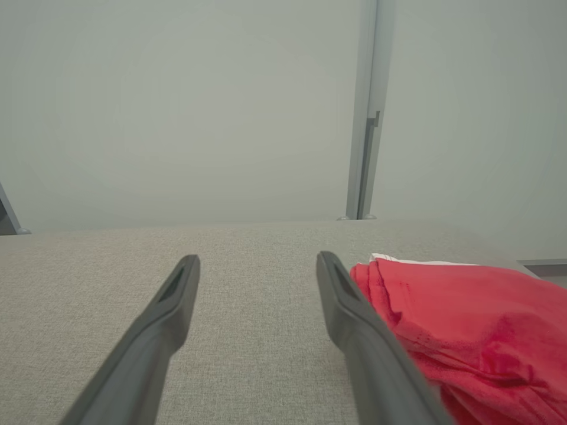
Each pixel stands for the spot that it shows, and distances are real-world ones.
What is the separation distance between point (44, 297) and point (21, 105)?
60.2cm

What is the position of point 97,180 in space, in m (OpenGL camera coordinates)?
(-0.499, 0.088, -0.741)

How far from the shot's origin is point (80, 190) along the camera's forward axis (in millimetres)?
748

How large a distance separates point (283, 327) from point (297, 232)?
0.651 feet

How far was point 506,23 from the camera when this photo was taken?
2.126ft

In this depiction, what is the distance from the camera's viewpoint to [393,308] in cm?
19.7

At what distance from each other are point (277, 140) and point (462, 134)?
43.7 centimetres

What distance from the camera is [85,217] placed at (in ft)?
2.562

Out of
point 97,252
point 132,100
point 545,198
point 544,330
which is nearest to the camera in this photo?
point 544,330

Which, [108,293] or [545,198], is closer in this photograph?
[108,293]

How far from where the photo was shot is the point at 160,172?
29.34 inches

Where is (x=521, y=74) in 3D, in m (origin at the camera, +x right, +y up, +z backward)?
(0.516, 0.300, -0.686)

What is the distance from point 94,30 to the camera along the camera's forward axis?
1.979ft

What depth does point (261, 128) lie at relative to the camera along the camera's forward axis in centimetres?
71.9

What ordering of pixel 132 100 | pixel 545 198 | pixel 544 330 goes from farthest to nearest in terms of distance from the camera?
pixel 545 198 > pixel 132 100 > pixel 544 330

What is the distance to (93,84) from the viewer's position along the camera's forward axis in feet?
2.124

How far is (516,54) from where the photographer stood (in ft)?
2.201

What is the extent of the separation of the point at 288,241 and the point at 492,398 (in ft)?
0.938

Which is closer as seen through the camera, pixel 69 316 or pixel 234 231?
pixel 69 316

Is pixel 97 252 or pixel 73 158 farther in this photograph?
pixel 73 158

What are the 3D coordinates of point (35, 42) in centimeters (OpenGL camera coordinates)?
(-53.8, 37.4, -59.3)

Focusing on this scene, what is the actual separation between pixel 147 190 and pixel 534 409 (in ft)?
2.641

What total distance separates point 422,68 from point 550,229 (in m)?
0.590
